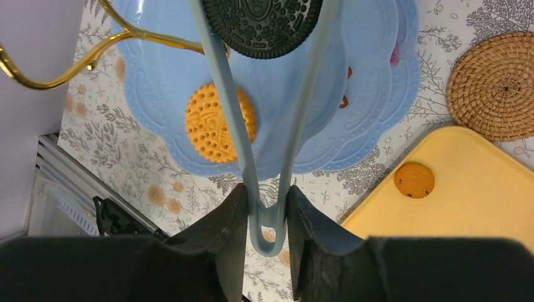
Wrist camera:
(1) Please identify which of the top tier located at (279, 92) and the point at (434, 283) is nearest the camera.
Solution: point at (434, 283)
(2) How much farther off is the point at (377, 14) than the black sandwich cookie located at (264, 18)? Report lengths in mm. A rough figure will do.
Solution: 108
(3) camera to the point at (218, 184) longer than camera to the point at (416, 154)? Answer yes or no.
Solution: yes
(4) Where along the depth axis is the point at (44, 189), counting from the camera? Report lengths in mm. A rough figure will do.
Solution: 597
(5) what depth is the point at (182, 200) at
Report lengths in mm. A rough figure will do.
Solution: 463
